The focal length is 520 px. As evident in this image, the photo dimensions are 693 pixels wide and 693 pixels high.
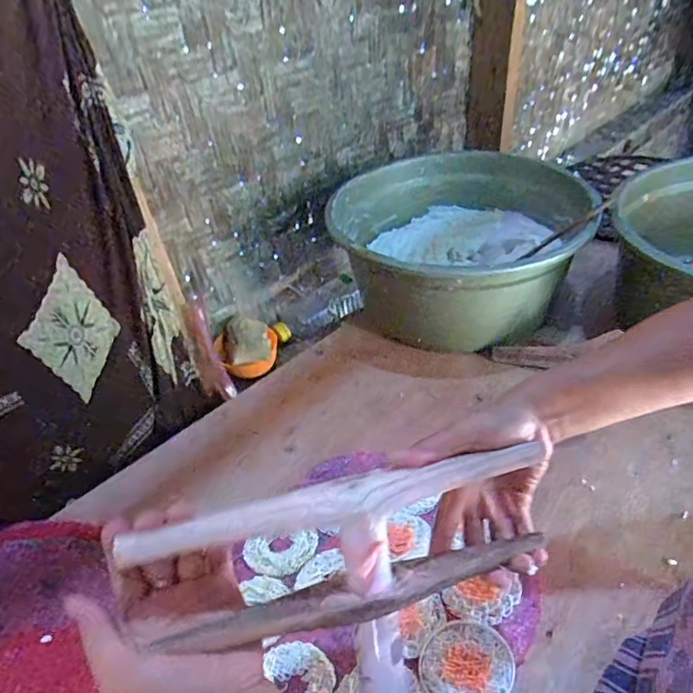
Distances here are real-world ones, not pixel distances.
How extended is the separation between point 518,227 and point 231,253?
512 millimetres

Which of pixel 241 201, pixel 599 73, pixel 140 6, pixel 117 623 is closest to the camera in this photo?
pixel 117 623

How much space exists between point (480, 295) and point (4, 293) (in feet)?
1.845

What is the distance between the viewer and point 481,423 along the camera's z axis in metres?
0.368

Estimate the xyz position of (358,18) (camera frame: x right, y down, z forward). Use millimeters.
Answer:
(31, -510, 958)

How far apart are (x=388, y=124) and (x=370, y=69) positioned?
10.9 centimetres

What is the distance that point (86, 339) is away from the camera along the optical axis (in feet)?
2.191

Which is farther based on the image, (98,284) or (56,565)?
(98,284)

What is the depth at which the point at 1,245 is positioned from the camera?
1.917 feet

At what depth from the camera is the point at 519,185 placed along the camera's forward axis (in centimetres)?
97.5

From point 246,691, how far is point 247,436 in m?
0.429

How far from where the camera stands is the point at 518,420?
0.378 m

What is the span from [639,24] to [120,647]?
1.997m

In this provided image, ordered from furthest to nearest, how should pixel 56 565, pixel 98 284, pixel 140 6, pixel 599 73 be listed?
pixel 599 73
pixel 140 6
pixel 98 284
pixel 56 565

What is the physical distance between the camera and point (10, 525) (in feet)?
2.085

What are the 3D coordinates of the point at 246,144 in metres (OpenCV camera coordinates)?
(-0.146, -0.298, 0.905)

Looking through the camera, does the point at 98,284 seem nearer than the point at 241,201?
Yes

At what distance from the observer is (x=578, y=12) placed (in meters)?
1.347

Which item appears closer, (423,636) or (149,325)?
(423,636)

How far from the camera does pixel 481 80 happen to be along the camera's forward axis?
47.85 inches

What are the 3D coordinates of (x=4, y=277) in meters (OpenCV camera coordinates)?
(-0.343, -0.059, 0.595)

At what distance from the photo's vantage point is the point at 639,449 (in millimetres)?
606

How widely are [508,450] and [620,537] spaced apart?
0.904 feet
